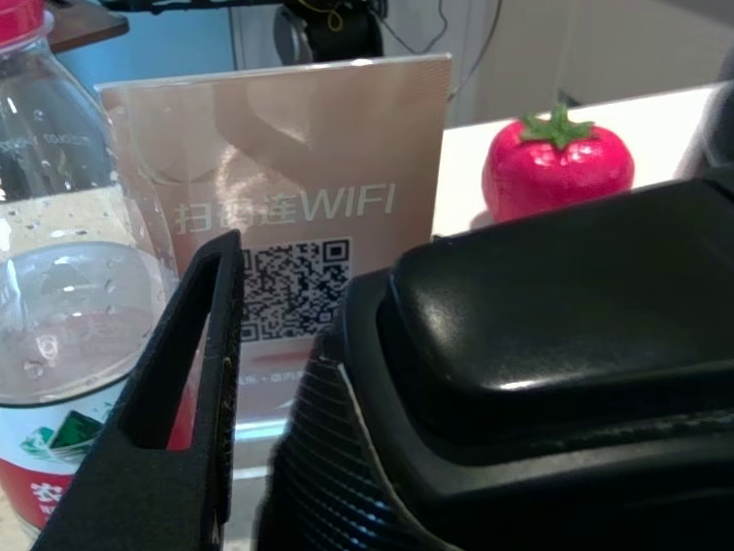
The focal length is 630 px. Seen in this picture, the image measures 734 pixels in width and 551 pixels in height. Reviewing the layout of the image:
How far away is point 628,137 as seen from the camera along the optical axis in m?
0.509

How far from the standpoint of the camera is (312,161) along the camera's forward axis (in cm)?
19.8

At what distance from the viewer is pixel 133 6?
98.9 centimetres

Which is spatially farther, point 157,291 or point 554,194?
point 554,194

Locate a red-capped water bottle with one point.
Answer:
(10, 251)

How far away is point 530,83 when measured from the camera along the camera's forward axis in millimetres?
1621

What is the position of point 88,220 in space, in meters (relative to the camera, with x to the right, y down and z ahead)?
(-0.058, -0.012, 0.126)

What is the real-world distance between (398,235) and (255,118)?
0.222 feet

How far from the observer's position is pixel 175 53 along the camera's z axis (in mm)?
1509

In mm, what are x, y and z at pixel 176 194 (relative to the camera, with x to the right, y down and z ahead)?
(-60, -25, 192)

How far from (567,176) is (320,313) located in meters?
0.177

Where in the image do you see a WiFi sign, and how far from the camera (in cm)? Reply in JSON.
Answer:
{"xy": [292, 223], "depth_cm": 21.1}

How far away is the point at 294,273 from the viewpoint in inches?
8.85

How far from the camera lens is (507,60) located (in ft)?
5.513

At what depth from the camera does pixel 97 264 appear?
0.130 meters

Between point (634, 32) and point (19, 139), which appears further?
point (634, 32)

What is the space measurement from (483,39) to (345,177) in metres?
1.675

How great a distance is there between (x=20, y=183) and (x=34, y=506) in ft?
0.324

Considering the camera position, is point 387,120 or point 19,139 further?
point 387,120
